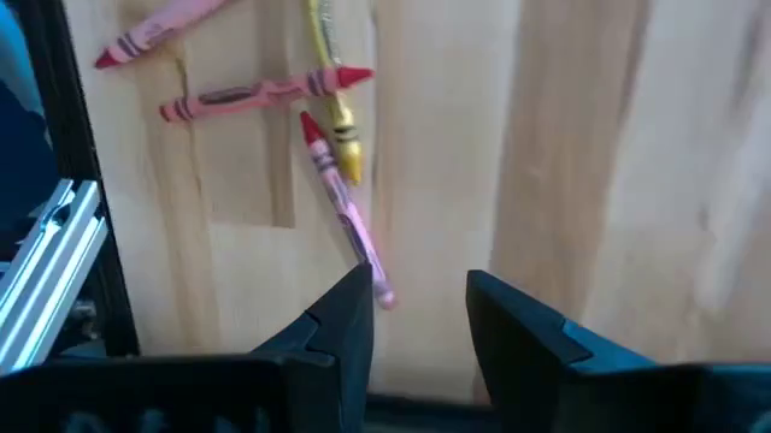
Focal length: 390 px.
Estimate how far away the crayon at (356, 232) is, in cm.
17.5
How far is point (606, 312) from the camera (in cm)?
17.2
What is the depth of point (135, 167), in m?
0.179
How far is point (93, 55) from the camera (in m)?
0.165
